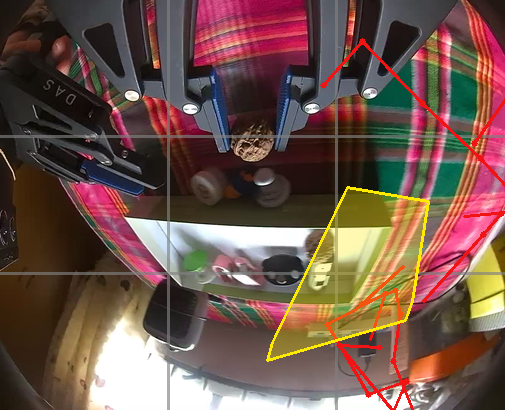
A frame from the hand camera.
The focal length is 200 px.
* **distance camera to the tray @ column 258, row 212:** 0.14 m
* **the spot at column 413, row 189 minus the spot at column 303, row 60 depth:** 0.03 m
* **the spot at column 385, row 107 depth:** 0.09 m
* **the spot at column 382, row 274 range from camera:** 0.20 m
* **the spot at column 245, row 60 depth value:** 0.09 m
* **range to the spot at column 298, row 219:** 0.13 m
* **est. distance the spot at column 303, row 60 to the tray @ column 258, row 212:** 0.11 m
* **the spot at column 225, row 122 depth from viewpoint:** 0.09 m
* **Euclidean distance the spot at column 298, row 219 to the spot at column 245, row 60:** 0.11 m
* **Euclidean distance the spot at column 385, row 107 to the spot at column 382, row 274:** 0.21 m
